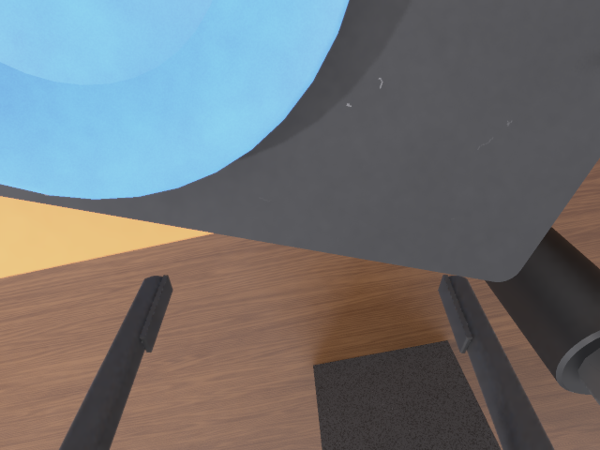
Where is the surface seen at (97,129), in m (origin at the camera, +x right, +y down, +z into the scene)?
(-0.102, -0.048, 0.193)

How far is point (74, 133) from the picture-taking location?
0.633 ft

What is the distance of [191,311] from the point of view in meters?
1.34

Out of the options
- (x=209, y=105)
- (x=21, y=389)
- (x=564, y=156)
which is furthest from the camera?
(x=21, y=389)

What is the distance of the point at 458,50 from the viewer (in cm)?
19.4

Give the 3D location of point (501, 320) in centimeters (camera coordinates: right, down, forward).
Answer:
(76.6, 36.2, 145.8)

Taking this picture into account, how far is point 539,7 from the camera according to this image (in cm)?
18.6

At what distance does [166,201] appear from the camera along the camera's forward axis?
229 millimetres

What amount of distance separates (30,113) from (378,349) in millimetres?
1490

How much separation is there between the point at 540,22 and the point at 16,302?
5.089ft

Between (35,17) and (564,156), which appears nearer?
(35,17)

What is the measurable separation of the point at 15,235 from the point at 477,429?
1372 mm

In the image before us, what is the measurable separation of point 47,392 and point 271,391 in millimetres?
889

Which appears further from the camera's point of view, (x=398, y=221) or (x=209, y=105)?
(x=398, y=221)

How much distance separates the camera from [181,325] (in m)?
1.37

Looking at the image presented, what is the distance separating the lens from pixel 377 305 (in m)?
1.38

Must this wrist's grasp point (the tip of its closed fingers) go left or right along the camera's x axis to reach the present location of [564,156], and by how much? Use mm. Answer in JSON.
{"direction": "right", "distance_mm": 157}

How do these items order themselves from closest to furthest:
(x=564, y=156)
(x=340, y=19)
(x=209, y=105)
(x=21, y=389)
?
(x=340, y=19) → (x=209, y=105) → (x=564, y=156) → (x=21, y=389)

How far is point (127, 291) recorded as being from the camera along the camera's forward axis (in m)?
1.27

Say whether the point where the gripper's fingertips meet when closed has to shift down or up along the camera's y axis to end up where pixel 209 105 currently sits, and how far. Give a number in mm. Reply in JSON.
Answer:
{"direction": "up", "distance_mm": 76}

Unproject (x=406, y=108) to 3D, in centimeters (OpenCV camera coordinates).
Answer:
(5.8, -6.3, 20.8)

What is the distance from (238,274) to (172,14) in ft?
3.70

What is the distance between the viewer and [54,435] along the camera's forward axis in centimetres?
167.9

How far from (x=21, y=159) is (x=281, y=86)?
13.6 centimetres

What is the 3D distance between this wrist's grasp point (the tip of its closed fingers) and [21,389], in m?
1.88

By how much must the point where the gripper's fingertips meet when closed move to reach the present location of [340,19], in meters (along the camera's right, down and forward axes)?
(0.016, -0.106, 0.047)
